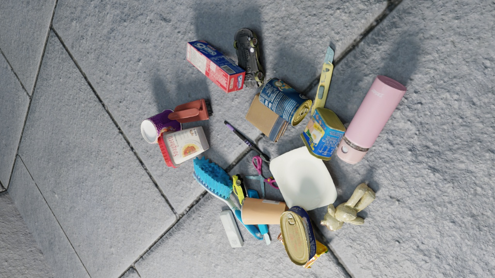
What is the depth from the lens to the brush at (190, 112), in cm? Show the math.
Edge pixels: (168, 115), (212, 109)
True span across the line of sight ≈ 13.6 cm
Span in pixels = √((212 − 168)² + (115 − 109)²) = 44 px
Focal length ≈ 350 px
Depth = focal length × true span ÷ span in pixels = 350 × 13.6 ÷ 44 = 108.2 cm
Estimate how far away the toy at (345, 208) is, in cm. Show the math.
Edge pixels: (321, 224), (372, 190)
True span across the line of sight ≈ 15.0 cm
Span in pixels = √((372 − 321)² + (224 − 190)²) = 61 px
Depth = focal length × true span ÷ span in pixels = 350 × 15.0 ÷ 61 = 86.1 cm
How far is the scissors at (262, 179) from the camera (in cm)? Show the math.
Edge pixels: (257, 155), (277, 189)
True span across the line of sight ≈ 11.3 cm
Span in pixels = √((277 − 257)² + (189 − 155)²) = 39 px
Depth = focal length × true span ÷ span in pixels = 350 × 11.3 ÷ 39 = 101.4 cm
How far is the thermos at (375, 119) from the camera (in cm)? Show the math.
Edge pixels: (393, 79), (345, 162)
True span across the line of sight ≈ 20.9 cm
Span in pixels = √((393 − 345)² + (162 − 79)²) = 96 px
Depth = focal length × true span ÷ span in pixels = 350 × 20.9 ÷ 96 = 76.2 cm
